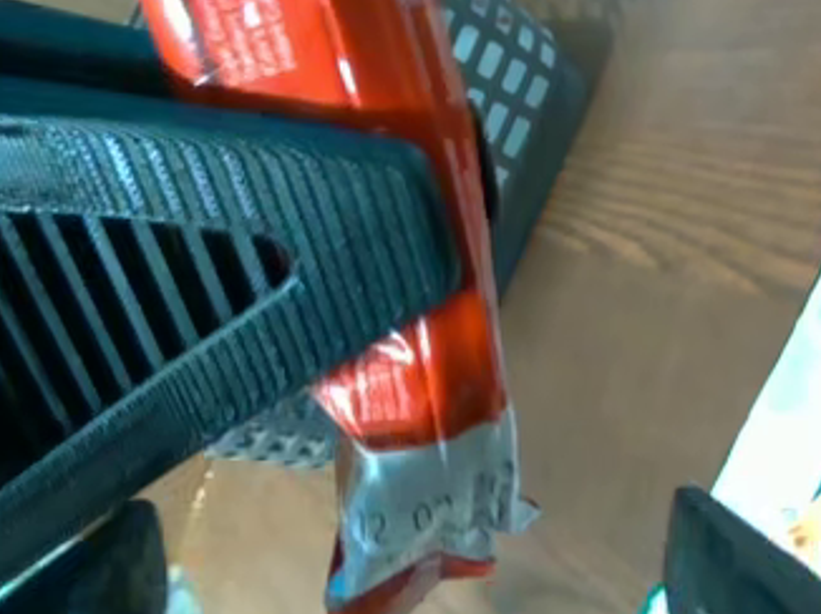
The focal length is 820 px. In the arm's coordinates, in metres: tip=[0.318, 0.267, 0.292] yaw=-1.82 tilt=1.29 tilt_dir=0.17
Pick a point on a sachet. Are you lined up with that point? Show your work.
Sachet: at (419, 499)
Going straight down, the gripper lands at: (396, 565)
Gap right in the image ≈ 0.006 m
Gap up in the image ≈ 0.006 m
Image right, in the arm's axes = (cos(yaw), sin(yaw)) = (cos(-1.82), sin(-1.82)) = (-0.247, -0.969)
Image up, in the arm's axes = (-sin(yaw), cos(yaw)) = (0.969, -0.247)
Move = gap right × image right + gap up × image up = 0.006 × (-0.247, -0.969) + 0.006 × (0.969, -0.247) = (0.004, -0.007) m
Goal = tip + move = (0.318, 0.267) + (0.004, -0.007) = (0.322, 0.260) m
Length of the move = √(0.004² + (-0.007)²) = 0.008 m
Lined up (within 0.02 m)? 0.008 < 0.02, so yes
